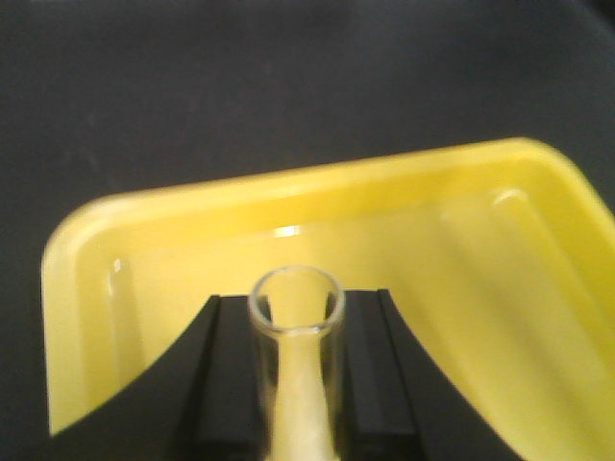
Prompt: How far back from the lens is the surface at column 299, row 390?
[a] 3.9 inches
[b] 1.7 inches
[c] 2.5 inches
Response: [a]

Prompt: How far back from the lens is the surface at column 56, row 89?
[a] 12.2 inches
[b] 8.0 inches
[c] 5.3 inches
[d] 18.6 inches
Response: [a]

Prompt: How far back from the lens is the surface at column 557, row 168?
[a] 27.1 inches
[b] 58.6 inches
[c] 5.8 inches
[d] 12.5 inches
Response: [d]

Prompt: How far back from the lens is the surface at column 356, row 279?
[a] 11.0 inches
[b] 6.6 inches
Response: [a]

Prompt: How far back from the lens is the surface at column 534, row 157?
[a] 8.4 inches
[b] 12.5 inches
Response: [b]

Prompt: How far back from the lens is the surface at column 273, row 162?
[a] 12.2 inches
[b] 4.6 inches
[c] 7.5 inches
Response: [a]

